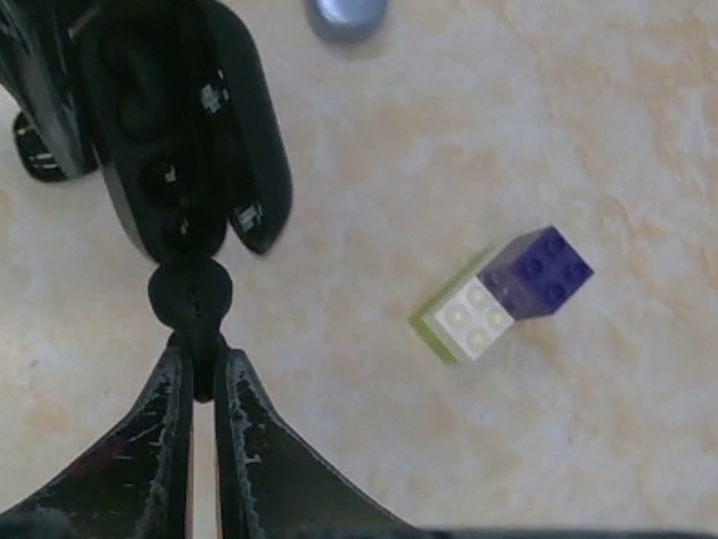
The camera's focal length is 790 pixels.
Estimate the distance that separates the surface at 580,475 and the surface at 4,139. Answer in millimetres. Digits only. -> 374
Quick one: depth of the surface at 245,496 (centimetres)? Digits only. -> 8.1
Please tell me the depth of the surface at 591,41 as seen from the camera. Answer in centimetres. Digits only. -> 51.8
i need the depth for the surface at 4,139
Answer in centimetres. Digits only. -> 40.3
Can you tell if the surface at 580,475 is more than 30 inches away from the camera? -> no
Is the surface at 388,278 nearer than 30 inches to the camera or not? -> yes
